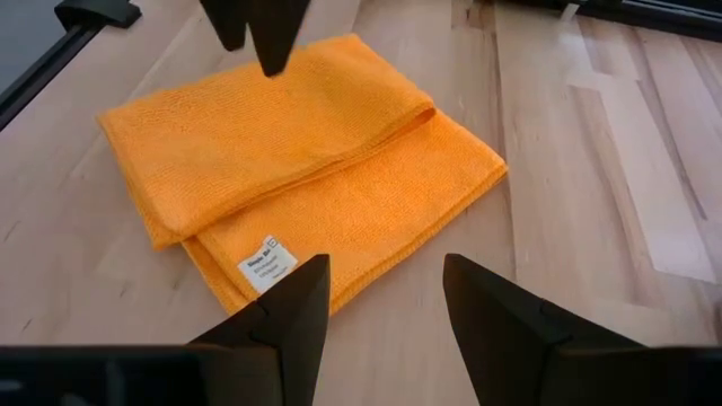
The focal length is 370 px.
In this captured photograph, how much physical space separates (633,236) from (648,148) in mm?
96

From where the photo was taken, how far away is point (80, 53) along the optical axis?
0.897 feet

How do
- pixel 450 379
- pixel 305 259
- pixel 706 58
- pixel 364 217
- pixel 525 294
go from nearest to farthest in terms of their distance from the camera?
1. pixel 525 294
2. pixel 450 379
3. pixel 305 259
4. pixel 364 217
5. pixel 706 58

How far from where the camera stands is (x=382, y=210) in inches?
9.03

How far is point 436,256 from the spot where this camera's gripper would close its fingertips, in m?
0.115

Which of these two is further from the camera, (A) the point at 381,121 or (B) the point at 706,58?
(B) the point at 706,58

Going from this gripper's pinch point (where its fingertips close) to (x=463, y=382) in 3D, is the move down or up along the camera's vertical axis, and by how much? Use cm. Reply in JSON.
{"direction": "down", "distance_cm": 7.0}

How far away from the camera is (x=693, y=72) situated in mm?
360

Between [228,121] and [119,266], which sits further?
[228,121]

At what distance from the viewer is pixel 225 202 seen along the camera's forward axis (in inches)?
7.94

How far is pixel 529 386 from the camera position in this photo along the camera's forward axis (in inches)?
2.55

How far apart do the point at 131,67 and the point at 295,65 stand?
122 mm

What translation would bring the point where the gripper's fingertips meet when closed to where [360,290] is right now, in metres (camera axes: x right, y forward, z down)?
(-0.009, 0.088, 0.027)

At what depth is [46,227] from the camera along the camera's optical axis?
199mm

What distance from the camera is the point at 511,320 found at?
0.070m

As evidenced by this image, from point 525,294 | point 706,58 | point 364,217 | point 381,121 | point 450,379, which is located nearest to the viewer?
point 525,294

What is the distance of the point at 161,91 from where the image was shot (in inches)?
9.89

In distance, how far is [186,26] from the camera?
306mm

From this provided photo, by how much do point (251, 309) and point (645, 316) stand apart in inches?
9.53

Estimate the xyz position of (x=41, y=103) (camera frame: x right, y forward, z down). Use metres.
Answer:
(-0.212, 0.244, -0.069)

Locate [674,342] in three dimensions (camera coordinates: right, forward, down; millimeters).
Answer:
(181, 207, 78)

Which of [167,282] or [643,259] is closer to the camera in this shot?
[167,282]

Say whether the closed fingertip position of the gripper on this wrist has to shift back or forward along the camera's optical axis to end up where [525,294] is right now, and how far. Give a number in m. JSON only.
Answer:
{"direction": "back", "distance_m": 0.031}

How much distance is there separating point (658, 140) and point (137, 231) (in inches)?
15.34

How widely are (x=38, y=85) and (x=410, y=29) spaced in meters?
0.296

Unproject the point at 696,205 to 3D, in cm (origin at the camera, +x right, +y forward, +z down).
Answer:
(24.8, 26.5, 0.0)

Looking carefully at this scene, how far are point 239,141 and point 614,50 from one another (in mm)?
377
